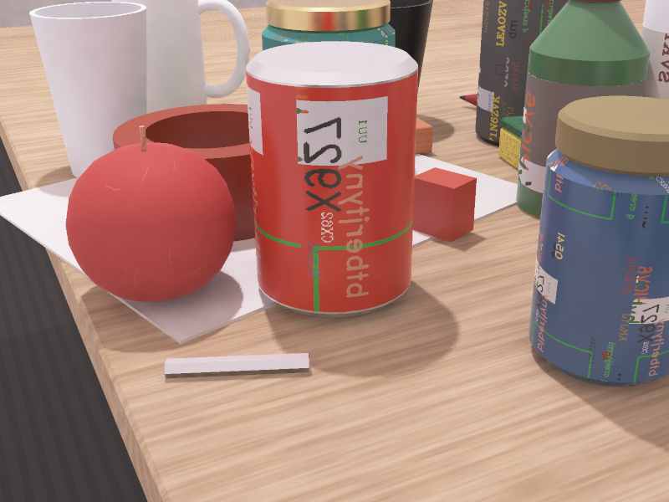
What's the range from the camera to the block at x=444, y=203? Report lengths in mm.
=> About 432 mm
Compared with point x=351, y=483, is the can at x=333, y=174 farther from the camera? Yes or no?
=> Yes
Can you estimate how far the cup at x=93, y=71 is from the can at x=333, y=174? Report lengths in mm.
=> About 233 mm
How much further away from here is point x=498, y=91 than the cup at x=93, y=71? Report lengths in mm.
=> About 81 mm
the depth at point x=83, y=139? Report lengths in mm.
=> About 517 mm
